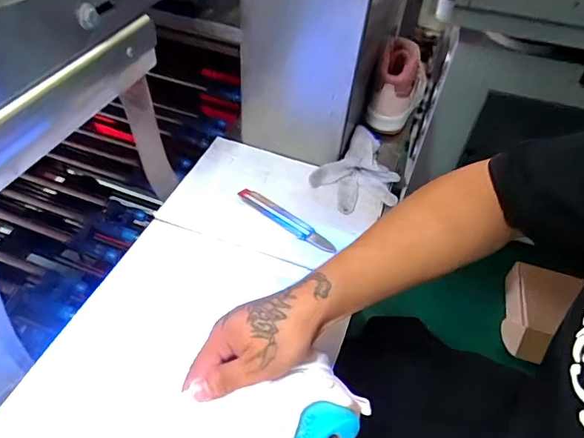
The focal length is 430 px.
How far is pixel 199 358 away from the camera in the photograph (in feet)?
1.283

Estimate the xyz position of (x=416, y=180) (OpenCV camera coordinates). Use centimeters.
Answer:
(47.4, -14.7, 165.7)

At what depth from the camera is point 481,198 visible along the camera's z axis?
15.95 inches

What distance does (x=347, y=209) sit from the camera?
0.639m

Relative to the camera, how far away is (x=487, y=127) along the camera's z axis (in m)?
1.241

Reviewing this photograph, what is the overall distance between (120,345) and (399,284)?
32.6 cm

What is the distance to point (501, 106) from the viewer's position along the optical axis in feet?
3.831

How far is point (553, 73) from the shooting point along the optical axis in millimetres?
1108

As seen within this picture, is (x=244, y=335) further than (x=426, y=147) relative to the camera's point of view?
No

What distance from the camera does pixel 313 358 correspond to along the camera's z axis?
413 mm

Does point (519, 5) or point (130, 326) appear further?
point (519, 5)

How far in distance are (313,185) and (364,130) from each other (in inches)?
6.31

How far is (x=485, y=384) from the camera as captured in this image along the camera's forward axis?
1.836 feet

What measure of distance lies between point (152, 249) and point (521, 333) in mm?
1178

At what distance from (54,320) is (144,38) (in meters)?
0.364

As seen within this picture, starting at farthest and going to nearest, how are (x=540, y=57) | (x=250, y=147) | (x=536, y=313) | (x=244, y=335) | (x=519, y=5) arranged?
1. (x=536, y=313)
2. (x=540, y=57)
3. (x=519, y=5)
4. (x=250, y=147)
5. (x=244, y=335)

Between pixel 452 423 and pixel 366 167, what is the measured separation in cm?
38.1

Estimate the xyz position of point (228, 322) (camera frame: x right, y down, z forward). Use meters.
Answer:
(-0.057, 0.093, 0.388)

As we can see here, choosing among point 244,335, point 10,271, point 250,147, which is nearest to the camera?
point 244,335

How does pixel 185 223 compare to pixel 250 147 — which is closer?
pixel 185 223

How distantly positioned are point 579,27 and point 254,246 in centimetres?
69.7

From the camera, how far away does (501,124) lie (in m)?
1.212

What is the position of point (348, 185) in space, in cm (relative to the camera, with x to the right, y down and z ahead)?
(8.8, -5.2, 67.5)
